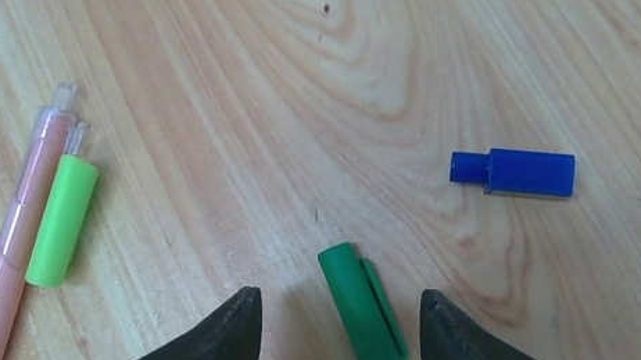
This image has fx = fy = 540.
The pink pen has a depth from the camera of 6.8 inches.
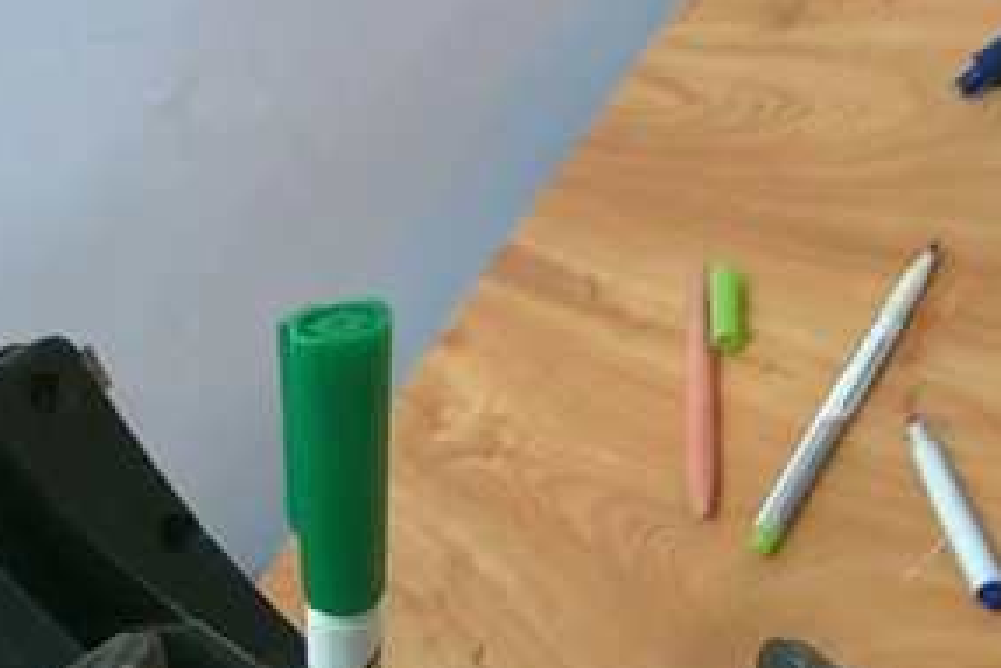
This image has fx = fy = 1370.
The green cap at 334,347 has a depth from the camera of 5.9 inches.
